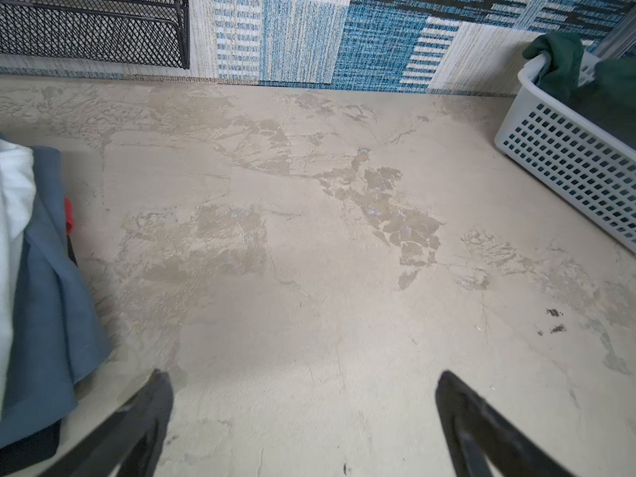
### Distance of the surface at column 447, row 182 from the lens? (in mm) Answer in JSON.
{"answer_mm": 404}

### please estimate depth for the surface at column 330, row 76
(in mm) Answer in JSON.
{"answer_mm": 474}

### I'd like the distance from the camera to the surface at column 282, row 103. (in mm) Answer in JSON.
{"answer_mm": 411}

